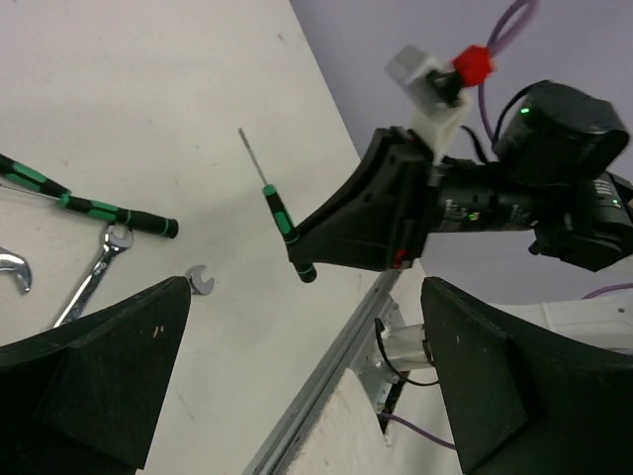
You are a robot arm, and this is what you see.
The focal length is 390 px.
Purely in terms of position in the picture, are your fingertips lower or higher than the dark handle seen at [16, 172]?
Lower.
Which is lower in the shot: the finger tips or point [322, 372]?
Point [322, 372].
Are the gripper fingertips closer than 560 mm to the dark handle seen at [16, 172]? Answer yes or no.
Yes.
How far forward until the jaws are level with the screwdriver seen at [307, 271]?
Approximately 96 mm.
